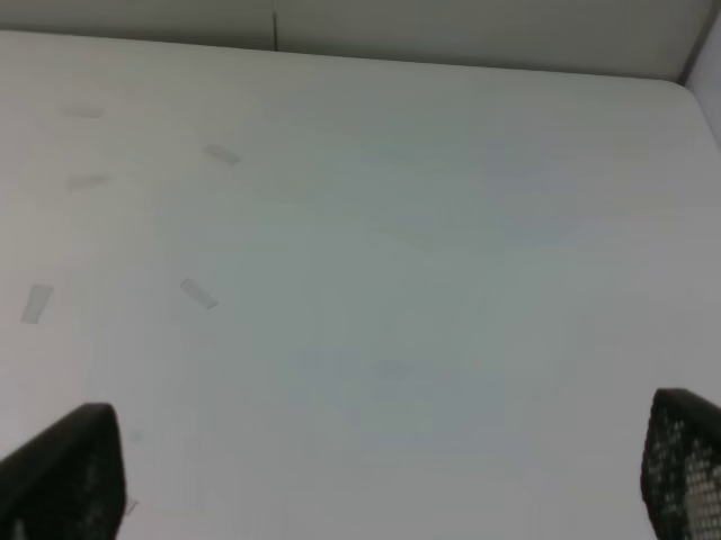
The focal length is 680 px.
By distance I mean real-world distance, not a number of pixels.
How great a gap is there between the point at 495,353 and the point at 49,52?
503 millimetres

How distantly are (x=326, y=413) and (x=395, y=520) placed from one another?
0.075 meters

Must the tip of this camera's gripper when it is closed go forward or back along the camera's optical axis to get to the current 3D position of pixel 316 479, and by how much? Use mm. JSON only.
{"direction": "forward", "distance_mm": 261}

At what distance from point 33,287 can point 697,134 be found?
570 millimetres

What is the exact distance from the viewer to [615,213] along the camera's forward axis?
1.795ft

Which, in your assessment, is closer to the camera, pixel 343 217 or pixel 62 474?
pixel 62 474

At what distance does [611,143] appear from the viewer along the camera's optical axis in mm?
610

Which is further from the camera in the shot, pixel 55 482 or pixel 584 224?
pixel 584 224

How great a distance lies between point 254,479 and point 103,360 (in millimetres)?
125

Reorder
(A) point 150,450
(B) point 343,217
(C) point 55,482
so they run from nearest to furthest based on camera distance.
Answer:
1. (C) point 55,482
2. (A) point 150,450
3. (B) point 343,217

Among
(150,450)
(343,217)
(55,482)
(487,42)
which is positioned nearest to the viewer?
(55,482)

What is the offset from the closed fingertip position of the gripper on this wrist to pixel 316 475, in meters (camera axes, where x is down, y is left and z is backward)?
(0.082, 0.028, -0.263)

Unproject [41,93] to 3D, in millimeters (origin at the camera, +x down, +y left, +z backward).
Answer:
(-159, 278, -602)

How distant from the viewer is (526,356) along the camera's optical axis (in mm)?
448

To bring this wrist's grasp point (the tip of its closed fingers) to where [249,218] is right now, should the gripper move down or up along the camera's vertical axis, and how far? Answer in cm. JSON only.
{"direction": "up", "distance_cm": 7.3}

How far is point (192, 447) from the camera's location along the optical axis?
1.272ft

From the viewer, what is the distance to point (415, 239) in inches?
20.23

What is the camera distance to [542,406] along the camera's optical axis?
0.423 meters

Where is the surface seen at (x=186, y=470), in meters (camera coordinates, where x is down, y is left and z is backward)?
(0.109, 0.095, -0.378)

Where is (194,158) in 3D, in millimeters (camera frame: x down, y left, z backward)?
(-95, 134, -558)

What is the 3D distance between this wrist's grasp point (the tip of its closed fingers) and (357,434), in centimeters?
28.8

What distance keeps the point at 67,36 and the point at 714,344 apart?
2.065ft

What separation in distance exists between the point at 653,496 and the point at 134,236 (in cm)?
43.7

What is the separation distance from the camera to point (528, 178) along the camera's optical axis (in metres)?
0.570

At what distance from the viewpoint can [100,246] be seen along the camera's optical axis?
48.5 cm

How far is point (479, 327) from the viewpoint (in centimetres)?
46.1
